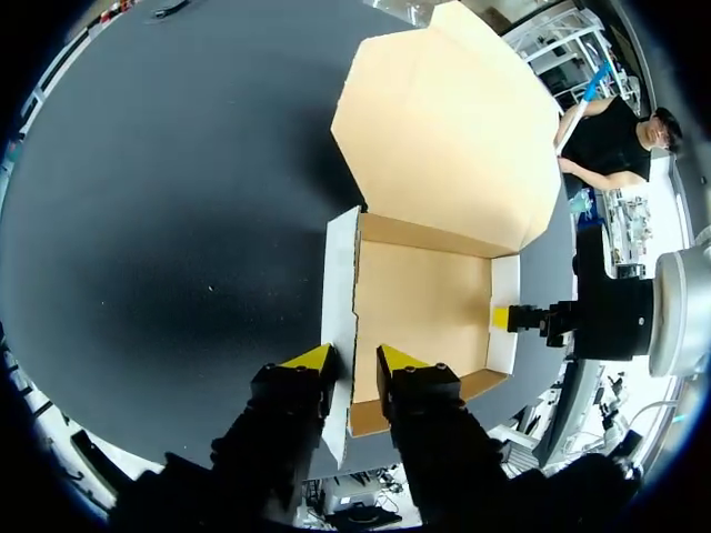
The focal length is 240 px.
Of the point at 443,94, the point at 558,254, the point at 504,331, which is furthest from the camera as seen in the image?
the point at 558,254

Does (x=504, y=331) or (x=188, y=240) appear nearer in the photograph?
(x=188, y=240)

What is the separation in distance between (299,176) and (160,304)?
0.14m

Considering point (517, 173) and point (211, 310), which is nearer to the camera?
point (211, 310)

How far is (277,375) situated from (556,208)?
60.6cm

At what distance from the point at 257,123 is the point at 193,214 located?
89 mm

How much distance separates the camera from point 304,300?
16.4 cm

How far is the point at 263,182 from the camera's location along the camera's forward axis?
157mm

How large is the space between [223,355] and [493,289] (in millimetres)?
275

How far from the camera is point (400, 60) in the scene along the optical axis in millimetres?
101

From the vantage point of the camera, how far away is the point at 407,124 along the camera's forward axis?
0.410 feet

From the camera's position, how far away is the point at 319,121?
177 mm

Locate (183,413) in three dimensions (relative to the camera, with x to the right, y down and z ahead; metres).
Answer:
(-0.135, 0.120, 0.115)

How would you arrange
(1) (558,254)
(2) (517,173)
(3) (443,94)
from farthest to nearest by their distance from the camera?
(1) (558,254) > (2) (517,173) > (3) (443,94)

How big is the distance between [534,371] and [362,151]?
1.520 feet

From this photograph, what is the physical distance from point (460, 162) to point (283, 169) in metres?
0.13

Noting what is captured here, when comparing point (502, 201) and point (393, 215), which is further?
point (502, 201)

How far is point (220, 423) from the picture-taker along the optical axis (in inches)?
4.98

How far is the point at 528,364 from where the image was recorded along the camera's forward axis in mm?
293

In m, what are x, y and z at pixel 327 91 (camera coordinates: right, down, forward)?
(-0.029, -0.163, 0.182)

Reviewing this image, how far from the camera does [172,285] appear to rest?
0.411ft

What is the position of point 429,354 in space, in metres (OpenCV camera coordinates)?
(0.067, 0.088, 0.200)

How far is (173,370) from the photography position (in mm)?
118
